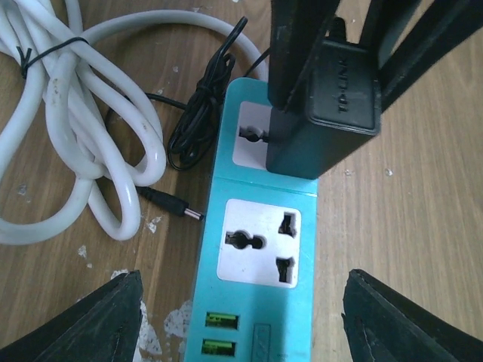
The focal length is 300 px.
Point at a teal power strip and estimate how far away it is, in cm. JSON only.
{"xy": [253, 297], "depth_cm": 11.7}
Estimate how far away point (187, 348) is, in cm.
10.8
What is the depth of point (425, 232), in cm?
17.4
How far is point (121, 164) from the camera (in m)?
0.119
